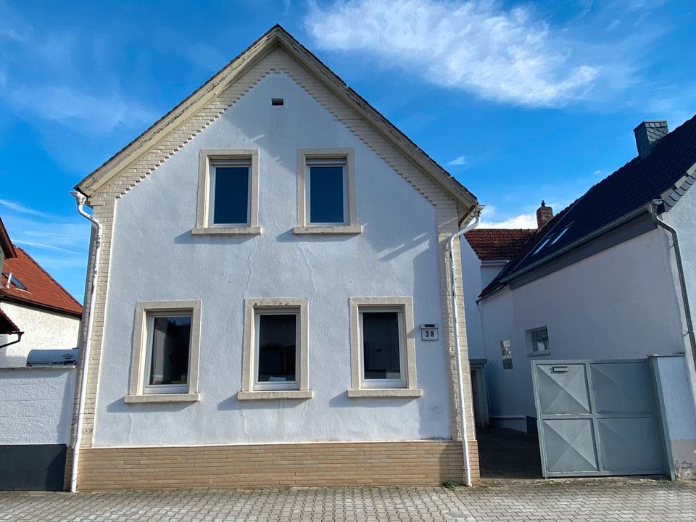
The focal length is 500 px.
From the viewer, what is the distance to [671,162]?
10.9 meters

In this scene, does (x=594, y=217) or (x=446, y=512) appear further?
(x=594, y=217)

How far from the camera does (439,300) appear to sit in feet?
28.7

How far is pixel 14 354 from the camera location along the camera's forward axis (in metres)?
15.3

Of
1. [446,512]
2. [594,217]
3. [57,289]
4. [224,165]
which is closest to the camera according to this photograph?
[446,512]

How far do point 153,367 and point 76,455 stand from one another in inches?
67.4

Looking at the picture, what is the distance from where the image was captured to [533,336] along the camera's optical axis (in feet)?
47.8

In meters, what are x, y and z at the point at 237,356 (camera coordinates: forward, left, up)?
(8.43, 1.85, -1.60)

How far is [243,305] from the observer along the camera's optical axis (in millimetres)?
8625

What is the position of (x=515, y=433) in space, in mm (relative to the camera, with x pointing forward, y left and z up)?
(14172, -4723, -4866)

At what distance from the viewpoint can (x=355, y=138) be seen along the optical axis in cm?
945

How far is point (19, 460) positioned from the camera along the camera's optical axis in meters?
8.02

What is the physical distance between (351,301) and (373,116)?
136 inches

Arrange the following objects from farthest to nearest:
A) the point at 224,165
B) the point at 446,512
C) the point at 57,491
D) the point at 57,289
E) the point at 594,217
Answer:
the point at 57,289, the point at 594,217, the point at 224,165, the point at 57,491, the point at 446,512

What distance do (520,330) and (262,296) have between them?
9.25 metres

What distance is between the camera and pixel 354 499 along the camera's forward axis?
7.27 metres

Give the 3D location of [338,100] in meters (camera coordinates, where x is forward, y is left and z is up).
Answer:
(9.61, 0.17, 3.06)

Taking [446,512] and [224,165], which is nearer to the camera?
[446,512]

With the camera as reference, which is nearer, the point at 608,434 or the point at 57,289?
the point at 608,434

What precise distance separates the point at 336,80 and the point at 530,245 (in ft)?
37.5

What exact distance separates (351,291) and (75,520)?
506cm

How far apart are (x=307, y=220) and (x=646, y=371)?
663 cm

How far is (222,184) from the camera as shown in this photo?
9.50 meters
